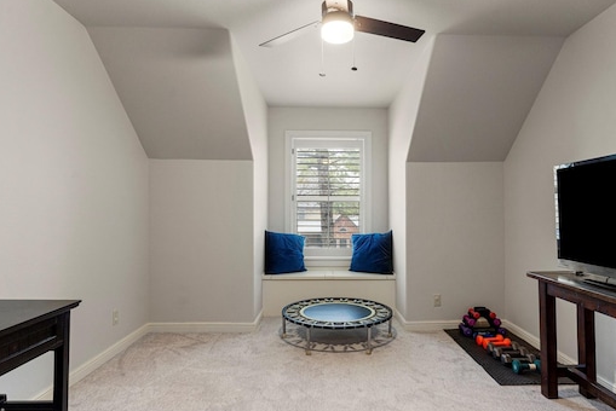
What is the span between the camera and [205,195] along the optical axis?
3673 millimetres

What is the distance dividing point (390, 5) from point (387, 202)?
8.44ft

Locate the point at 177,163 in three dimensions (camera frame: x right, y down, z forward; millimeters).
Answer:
(-1245, -399, 3677)

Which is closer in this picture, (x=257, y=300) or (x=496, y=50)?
(x=496, y=50)

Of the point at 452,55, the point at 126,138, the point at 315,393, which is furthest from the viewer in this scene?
the point at 126,138

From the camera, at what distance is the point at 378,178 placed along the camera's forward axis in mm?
4584

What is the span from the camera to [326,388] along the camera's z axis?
2377 mm

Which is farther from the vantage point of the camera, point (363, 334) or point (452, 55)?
point (363, 334)

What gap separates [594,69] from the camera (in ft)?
7.61

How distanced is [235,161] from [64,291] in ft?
5.74

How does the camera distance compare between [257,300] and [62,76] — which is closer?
[62,76]

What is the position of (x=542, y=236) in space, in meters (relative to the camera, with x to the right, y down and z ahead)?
(1.90, 0.25, 2.84)

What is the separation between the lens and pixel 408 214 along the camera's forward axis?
355 cm

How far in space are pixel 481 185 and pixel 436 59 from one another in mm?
1386

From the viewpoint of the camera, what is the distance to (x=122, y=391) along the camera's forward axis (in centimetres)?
244

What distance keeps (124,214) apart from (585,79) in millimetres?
3656

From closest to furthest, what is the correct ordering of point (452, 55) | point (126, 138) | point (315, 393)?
point (315, 393)
point (452, 55)
point (126, 138)

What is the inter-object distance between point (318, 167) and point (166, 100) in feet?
6.63

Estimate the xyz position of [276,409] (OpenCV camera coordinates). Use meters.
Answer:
(-0.18, 1.18, 2.14)

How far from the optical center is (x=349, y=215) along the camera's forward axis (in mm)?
4666

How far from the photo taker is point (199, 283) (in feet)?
11.9

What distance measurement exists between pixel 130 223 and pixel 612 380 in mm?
3740

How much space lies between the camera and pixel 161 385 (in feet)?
8.26
